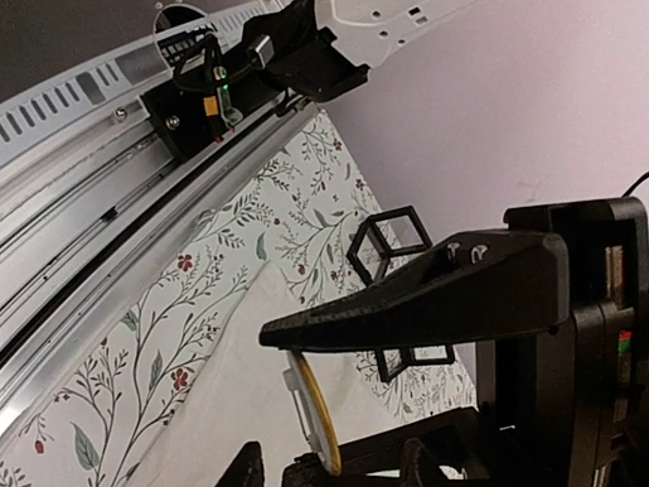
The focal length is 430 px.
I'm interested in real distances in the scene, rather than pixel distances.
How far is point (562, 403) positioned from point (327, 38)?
283 mm

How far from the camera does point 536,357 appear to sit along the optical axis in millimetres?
117

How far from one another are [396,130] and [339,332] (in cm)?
53.2

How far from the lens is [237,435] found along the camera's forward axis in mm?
331

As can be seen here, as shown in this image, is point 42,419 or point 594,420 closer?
point 594,420

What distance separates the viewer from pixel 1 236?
0.218 meters

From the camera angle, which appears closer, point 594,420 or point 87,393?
point 594,420

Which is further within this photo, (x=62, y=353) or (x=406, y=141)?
(x=406, y=141)

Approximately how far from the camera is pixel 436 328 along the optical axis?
0.096 metres

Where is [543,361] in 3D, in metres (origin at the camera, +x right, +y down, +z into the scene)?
(0.058, 0.032, 0.102)

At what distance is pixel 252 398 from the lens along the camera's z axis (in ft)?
1.163

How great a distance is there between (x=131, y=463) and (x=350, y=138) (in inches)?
20.29

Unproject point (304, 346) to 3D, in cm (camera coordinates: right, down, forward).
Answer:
(-0.5, 2.6, 10.6)

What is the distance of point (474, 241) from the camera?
4.79 inches

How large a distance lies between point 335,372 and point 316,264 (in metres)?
0.121

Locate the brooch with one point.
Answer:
[314, 414]

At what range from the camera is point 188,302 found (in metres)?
0.327

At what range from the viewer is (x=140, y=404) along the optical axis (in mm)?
272
